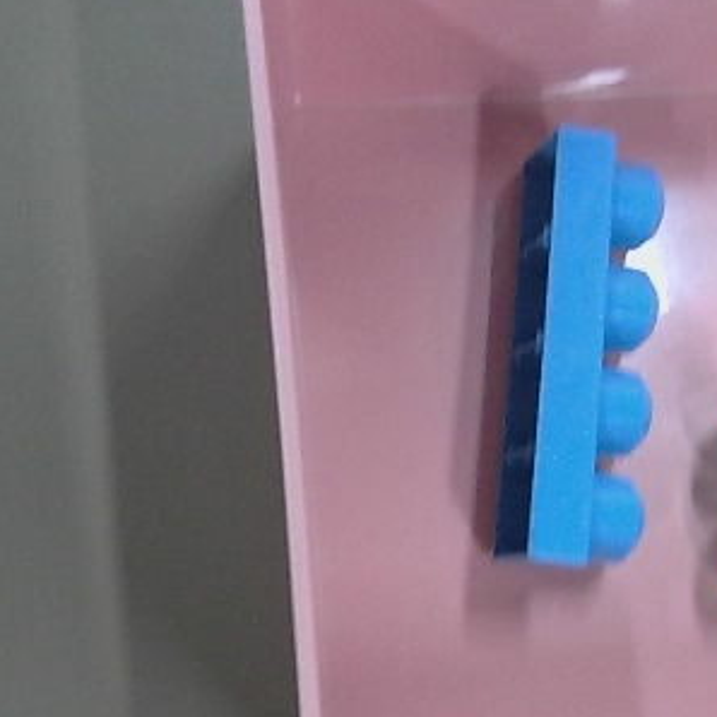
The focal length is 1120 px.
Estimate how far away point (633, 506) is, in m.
0.338
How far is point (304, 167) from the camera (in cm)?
36.1
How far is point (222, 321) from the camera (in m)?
0.355
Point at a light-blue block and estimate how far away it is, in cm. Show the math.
Location: (578, 415)
Edges: (566, 565), (600, 130)
Span in the image = √((600 − 566)² + (565 − 130)²) = 436 px
Real span ≈ 13.2 cm
Depth = focal length × real span / span in the image = 1120 × 13.2 / 436 = 33.9 cm
